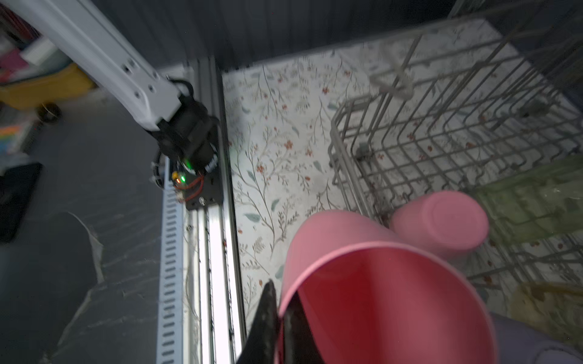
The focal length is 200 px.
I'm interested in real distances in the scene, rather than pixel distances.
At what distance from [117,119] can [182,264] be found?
0.386m

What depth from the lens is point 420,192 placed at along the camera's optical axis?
0.369 meters

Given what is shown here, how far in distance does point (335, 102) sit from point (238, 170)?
0.863ft

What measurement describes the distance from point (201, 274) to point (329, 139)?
339 millimetres

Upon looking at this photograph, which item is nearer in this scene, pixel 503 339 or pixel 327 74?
pixel 503 339

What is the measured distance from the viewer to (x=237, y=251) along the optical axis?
361 mm

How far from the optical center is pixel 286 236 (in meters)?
0.358

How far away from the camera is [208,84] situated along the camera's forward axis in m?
0.517

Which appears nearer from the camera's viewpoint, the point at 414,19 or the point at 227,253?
the point at 227,253

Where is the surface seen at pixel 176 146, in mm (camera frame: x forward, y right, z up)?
(313, -160, 43)

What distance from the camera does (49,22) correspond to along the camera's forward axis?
0.199m

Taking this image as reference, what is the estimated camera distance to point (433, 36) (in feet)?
1.738

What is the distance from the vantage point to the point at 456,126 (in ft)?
1.372

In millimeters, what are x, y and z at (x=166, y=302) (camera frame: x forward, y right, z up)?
(331, -184, -190)

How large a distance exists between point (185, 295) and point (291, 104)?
412mm

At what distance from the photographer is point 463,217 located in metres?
0.210

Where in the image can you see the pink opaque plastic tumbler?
(378, 284)

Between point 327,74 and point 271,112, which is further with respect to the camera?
point 327,74
